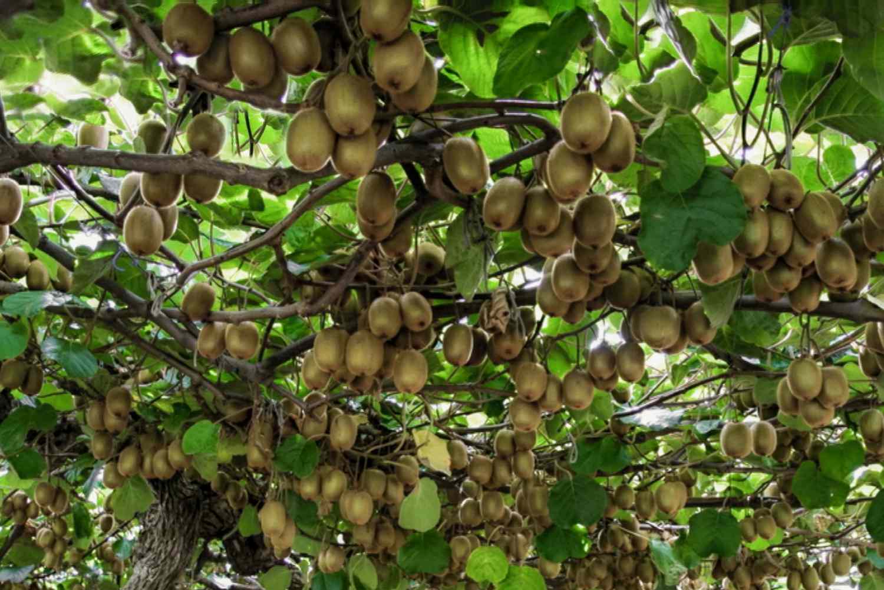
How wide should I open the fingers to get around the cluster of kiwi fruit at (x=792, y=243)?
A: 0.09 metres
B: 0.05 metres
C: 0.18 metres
C
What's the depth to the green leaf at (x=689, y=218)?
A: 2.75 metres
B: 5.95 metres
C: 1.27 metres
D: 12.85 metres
C
